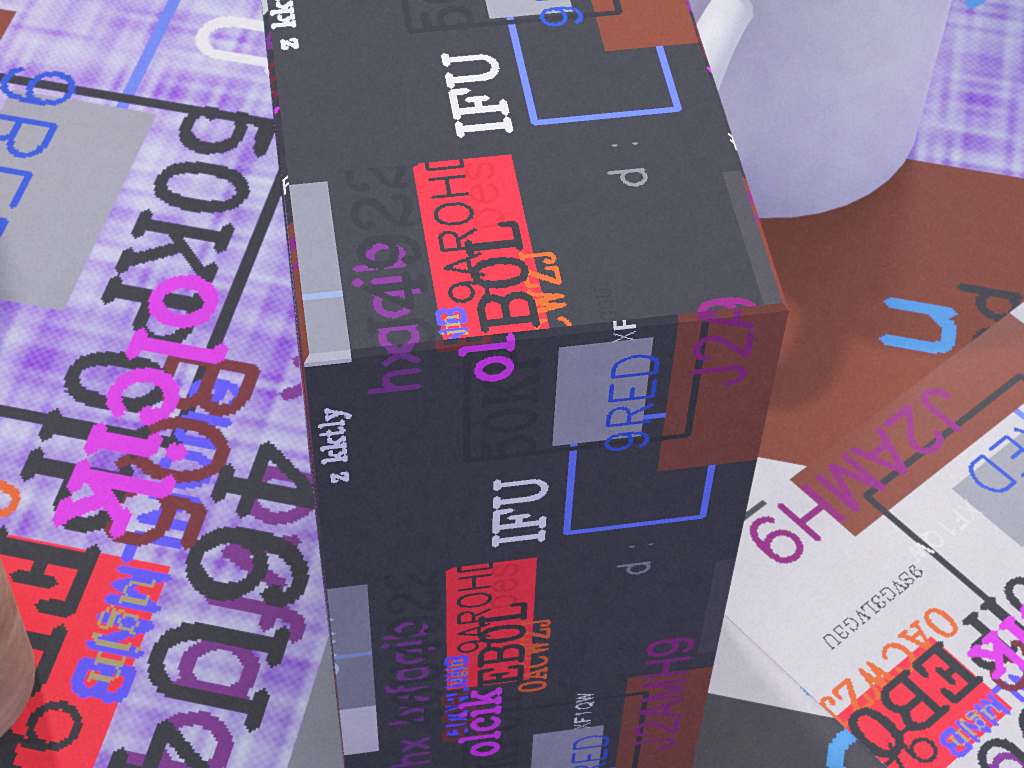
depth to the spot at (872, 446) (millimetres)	433
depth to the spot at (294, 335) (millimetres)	450
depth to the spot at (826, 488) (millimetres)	426
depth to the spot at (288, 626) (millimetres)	401
